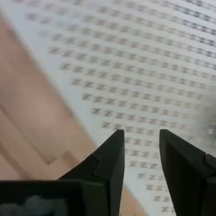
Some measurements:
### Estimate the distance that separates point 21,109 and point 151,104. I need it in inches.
8.9 in

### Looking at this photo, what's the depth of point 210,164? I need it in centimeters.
6.4 cm

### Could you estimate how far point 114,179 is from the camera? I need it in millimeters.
68 mm

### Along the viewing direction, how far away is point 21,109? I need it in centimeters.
32.4 cm

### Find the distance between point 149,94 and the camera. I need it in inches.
7.3 in

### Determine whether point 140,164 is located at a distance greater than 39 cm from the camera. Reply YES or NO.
NO

